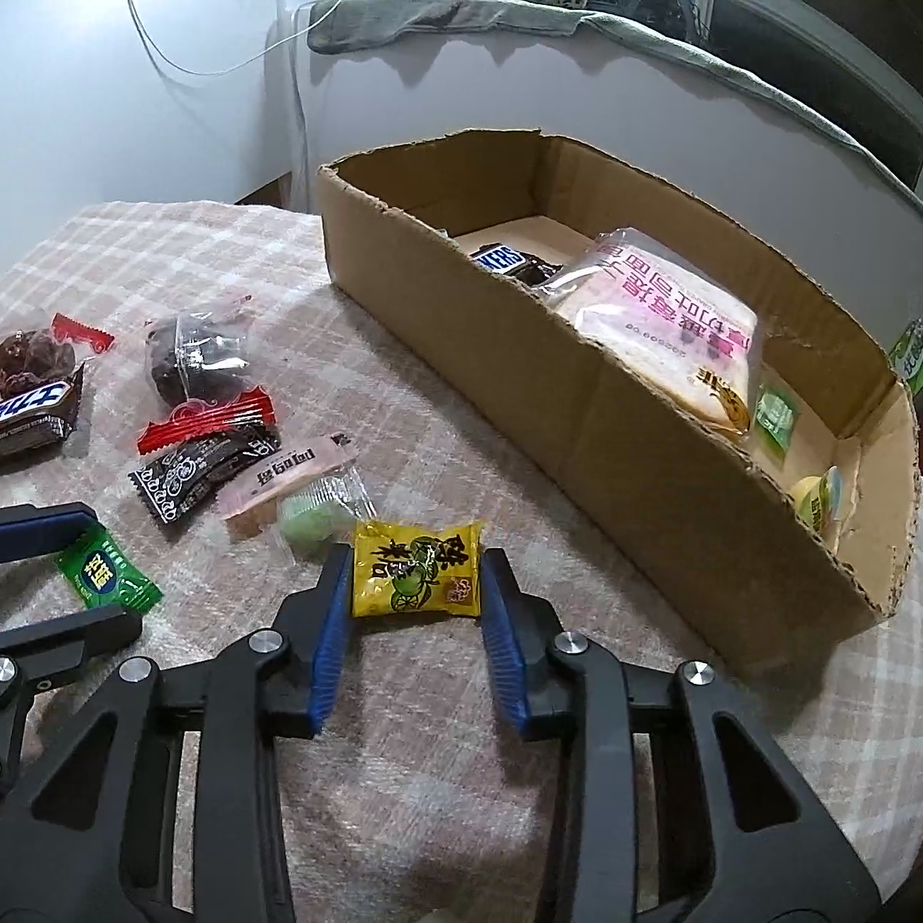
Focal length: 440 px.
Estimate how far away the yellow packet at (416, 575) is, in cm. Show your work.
Actual span ≈ 2.4 cm
Opposite edges: (416, 526), (416, 610)
Span in pixels = 610 − 526 = 84 px
Depth = focal length × actual span ÷ span in pixels = 440 × 2.4 ÷ 84 = 12.6 cm
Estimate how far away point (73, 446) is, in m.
0.15
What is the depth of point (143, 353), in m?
0.18
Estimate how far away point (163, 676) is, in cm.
6.8
